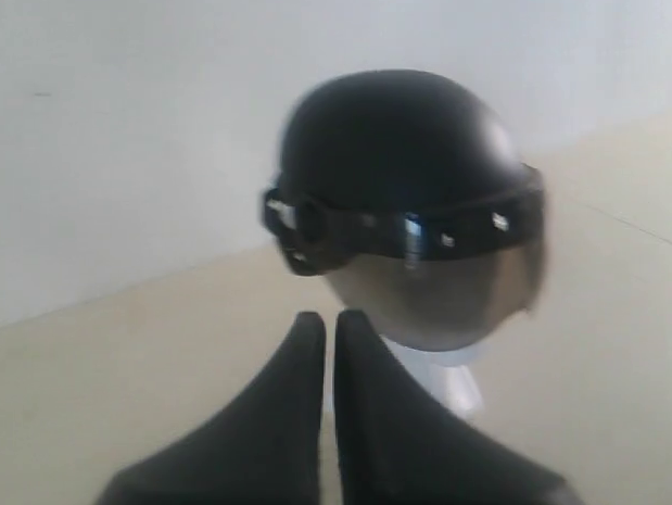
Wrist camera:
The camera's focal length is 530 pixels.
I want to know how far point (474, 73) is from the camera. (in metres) ~1.036 m
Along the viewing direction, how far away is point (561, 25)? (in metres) ~1.102 m
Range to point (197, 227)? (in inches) ~34.6 in
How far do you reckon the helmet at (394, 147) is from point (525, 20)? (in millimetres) ~824 mm
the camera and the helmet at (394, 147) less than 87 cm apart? Yes
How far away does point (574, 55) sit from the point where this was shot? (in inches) ~46.0 in
